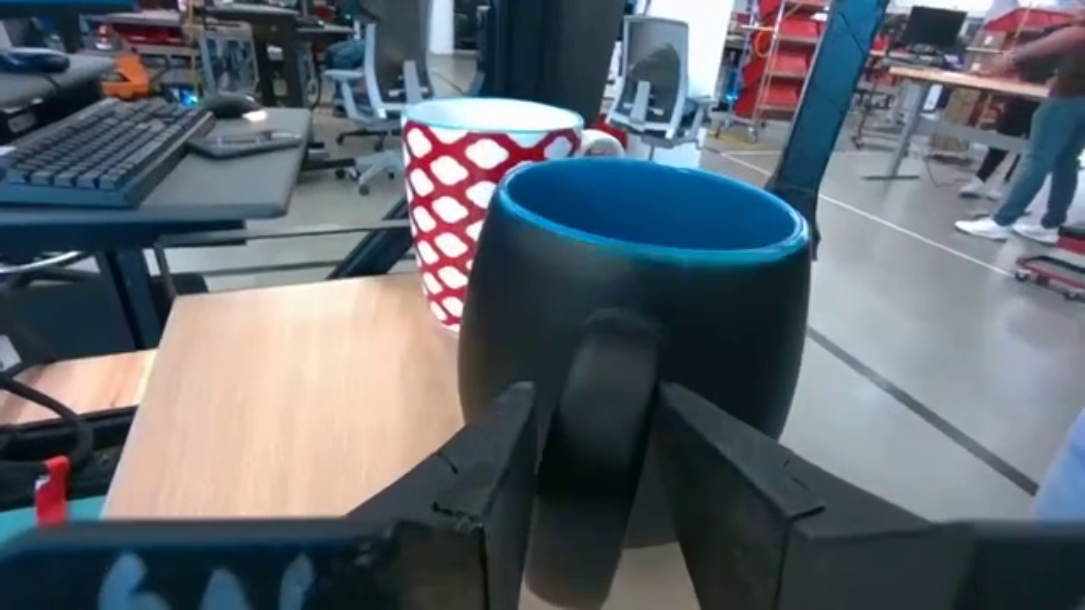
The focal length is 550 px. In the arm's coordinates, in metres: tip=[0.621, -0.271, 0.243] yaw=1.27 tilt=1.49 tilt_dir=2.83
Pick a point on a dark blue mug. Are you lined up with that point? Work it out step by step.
Dark blue mug: at (636, 331)
Going straight down, the gripper lands at: (598, 406)
Offset right in the image ≈ 0.007 m
Offset up in the image ≈ 0.009 m
Image right, in the arm's axes = (cos(yaw), sin(yaw)) = (cos(1.27), sin(1.27)) = (0.296, 0.955)
Image up, in the arm's axes = (-sin(yaw), cos(yaw)) = (-0.955, 0.296)
Move = offset right × image right + offset up × image up = 0.007 × (0.296, 0.955) + 0.009 × (-0.955, 0.296) = (-0.007, 0.009) m
Target = tip + move = (0.621, -0.271) + (-0.007, 0.009) = (0.614, -0.262) m
Distance to move = √((-0.007)² + 0.009²) = 0.011 m
Lined up (within 0.02 m)? 0.011 < 0.02, so yes
